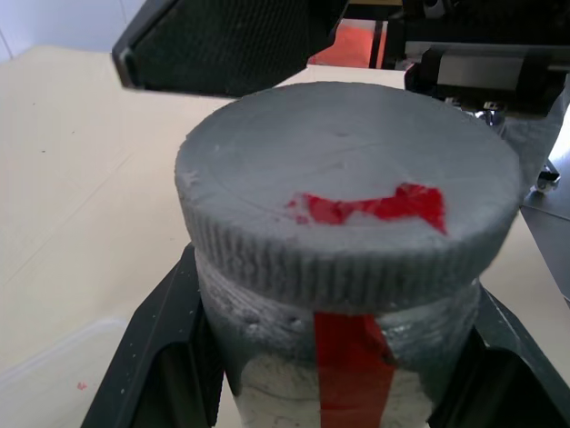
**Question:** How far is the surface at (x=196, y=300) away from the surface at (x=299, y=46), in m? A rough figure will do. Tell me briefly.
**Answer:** Straight line: 0.06 meters.

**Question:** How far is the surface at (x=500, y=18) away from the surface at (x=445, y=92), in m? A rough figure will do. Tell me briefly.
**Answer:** Straight line: 0.02 meters.

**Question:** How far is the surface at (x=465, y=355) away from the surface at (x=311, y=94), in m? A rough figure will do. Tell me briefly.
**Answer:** Straight line: 0.06 meters.

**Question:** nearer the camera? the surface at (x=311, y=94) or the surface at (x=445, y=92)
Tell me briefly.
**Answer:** Closer: the surface at (x=311, y=94)

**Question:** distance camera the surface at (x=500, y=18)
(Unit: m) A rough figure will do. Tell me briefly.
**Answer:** 0.09 meters.

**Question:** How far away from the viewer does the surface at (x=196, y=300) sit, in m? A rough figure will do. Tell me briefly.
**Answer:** About 0.07 meters.

